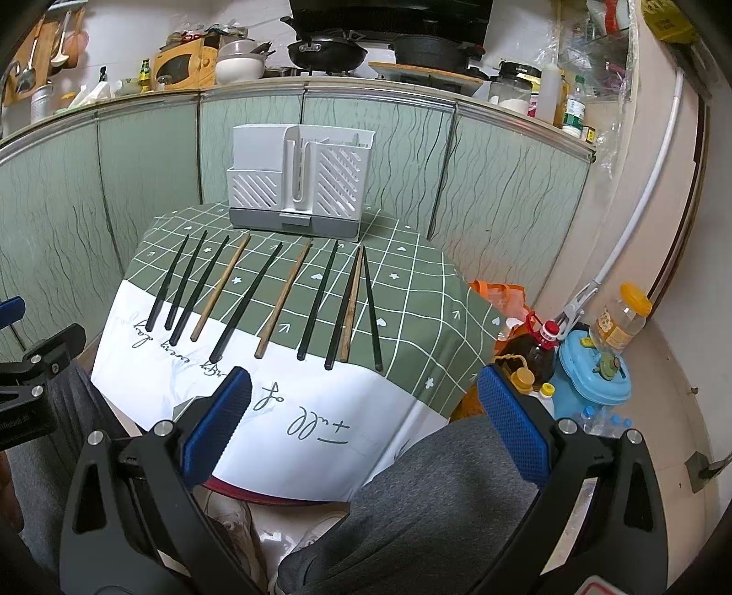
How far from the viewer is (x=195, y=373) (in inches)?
8.81

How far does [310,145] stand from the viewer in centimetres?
38.5

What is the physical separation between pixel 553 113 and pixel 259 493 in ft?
3.461

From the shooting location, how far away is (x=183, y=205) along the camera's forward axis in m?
0.898

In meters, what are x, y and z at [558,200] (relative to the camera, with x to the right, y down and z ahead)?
(0.585, -0.276, 0.660)

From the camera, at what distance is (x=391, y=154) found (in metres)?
0.745

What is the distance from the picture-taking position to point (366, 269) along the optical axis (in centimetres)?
40.8

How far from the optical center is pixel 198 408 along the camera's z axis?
0.243 ft

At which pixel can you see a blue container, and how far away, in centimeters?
[591,374], 52.9 centimeters

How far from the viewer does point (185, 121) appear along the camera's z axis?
0.727 m

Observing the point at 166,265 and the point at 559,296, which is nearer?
the point at 166,265

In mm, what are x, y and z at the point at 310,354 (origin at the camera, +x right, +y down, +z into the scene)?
(-52, 62, 272)

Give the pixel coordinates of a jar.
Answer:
[617,321]

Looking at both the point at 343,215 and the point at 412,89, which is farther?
the point at 412,89

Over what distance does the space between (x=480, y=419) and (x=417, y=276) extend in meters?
0.239

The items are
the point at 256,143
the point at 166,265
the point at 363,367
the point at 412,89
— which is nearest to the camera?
the point at 363,367

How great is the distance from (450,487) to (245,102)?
3.502ft

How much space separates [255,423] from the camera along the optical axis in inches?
8.06

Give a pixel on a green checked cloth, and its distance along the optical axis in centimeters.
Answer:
(412, 292), 37.8 centimeters

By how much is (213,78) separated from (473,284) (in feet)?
4.393
